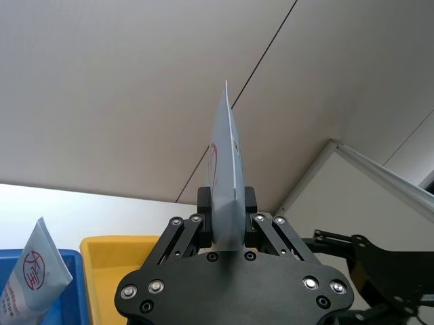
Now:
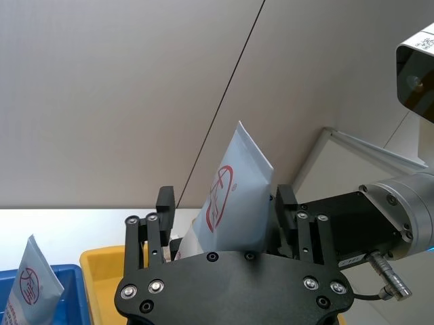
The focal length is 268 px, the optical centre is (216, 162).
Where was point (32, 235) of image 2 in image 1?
[41, 218]
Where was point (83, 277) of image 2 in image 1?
[83, 265]
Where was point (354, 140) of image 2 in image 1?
[360, 155]
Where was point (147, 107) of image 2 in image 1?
[162, 98]
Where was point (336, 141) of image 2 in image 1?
[341, 154]
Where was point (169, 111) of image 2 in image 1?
[184, 104]
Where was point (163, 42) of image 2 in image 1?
[188, 34]
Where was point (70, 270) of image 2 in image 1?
[71, 256]
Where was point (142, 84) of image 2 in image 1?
[160, 74]
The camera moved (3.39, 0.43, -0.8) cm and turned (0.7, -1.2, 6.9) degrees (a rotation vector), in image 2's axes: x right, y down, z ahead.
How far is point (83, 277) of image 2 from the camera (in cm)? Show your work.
Match in image 1: (83, 265)
Lens distortion: small
Without the rotation = (83, 265) rotated by (-0.7, 1.2, -6.9) degrees = (103, 283)
Shift in x = 103 − 83 = 20 px
Pixels from centre = 103 − 216 = -113 px
Depth = (focal length × move right − pixels from centre × move ahead) / shift = (268 × 3.39 − (-113) × (-0.8)) / 20 = (908.52 − 90.4) / 20 = 818.12 / 20 = 40.9 cm
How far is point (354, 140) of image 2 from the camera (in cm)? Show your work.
Match in image 1: (360, 155)
Lens distortion: small
Without the rotation = (360, 155) rotated by (-0.7, 1.2, -6.9) degrees = (365, 140)
Shift in x = 365 − 354 = 11 px
Pixels from centre = 365 − 216 = 149 px
Depth = (focal length × move right − pixels from centre × move ahead) / shift = (268 × 3.39 − 149 × (-0.8)) / 11 = (908.52 − (-119.2)) / 11 = 1027.72 / 11 = 93.4 cm
